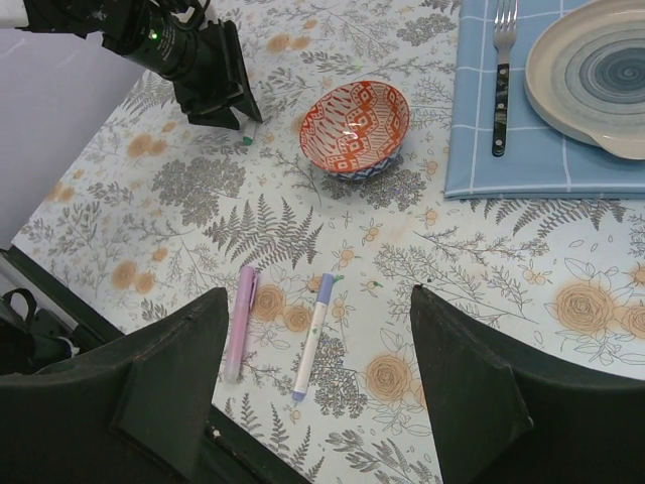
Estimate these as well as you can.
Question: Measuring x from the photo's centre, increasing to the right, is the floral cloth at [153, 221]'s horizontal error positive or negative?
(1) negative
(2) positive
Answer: (1)

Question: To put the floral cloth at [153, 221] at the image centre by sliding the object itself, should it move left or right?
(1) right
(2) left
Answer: (1)

